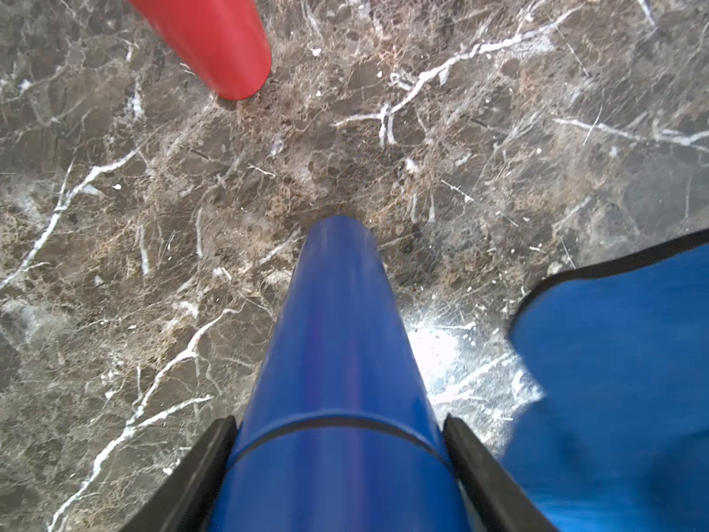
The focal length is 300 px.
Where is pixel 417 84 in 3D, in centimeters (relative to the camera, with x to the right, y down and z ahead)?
(5.4, -14.9, 26.3)

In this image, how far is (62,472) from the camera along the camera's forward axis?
284 millimetres

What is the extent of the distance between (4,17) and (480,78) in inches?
15.97

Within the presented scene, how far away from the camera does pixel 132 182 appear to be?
0.25 m

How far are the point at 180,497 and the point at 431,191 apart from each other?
265 millimetres

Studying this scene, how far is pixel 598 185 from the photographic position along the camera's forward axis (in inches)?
11.34

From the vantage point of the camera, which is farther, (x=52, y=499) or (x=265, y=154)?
(x=52, y=499)

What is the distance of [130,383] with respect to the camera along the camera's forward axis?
0.28 metres

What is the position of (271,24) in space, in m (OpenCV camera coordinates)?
(-0.071, -0.191, 0.247)

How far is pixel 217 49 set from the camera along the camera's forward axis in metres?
0.18

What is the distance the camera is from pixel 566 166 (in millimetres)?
283

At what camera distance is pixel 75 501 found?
28.9 centimetres

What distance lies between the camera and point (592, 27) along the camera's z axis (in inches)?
10.59

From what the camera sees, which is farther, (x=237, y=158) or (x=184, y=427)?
(x=184, y=427)

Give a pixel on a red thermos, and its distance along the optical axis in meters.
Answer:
(210, 42), 0.175 meters

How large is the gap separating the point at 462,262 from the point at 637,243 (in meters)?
0.17
